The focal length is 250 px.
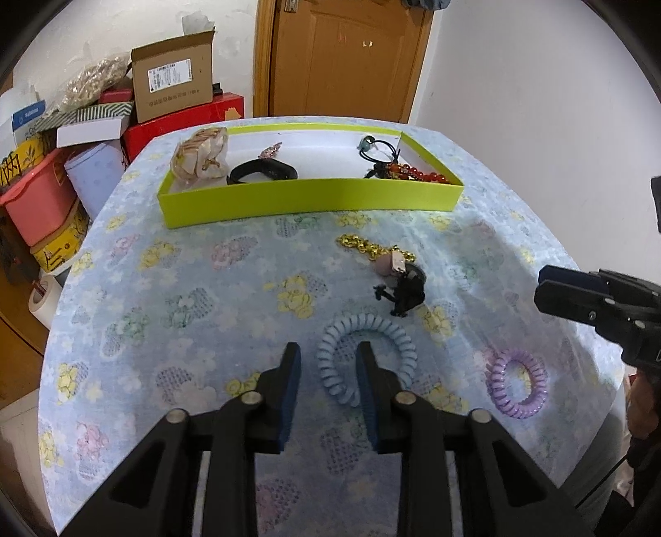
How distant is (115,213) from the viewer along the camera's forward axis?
187 millimetres

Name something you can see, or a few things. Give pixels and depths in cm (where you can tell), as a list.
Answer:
- gold chain [362, 246]
- lime-green tray [309, 200]: 19.3 cm
- light blue spiral hair tie [328, 355]
- black band [265, 169]
- wooden door [343, 58]
- black clip [404, 292]: 14.8 cm

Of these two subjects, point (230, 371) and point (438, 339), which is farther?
point (438, 339)

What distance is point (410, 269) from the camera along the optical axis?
0.159m

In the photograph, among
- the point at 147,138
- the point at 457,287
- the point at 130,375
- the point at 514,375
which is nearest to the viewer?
the point at 130,375

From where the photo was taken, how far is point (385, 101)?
104.1 centimetres

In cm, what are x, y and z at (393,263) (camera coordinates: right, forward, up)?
(4.2, 15.8, 1.3)

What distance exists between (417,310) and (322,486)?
0.116 metres

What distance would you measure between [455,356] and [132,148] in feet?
2.826

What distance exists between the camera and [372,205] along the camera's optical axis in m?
0.211

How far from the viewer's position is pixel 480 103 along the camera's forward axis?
0.847 m

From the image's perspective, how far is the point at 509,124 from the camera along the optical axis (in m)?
0.778

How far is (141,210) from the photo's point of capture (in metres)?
0.191

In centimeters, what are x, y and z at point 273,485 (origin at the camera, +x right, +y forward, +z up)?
(-2.4, 8.5, -9.1)

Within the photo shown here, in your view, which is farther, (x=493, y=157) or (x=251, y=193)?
(x=493, y=157)

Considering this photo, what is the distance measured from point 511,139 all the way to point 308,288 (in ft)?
4.219

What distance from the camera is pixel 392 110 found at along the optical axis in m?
1.107

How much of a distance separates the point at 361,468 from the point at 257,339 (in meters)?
0.086
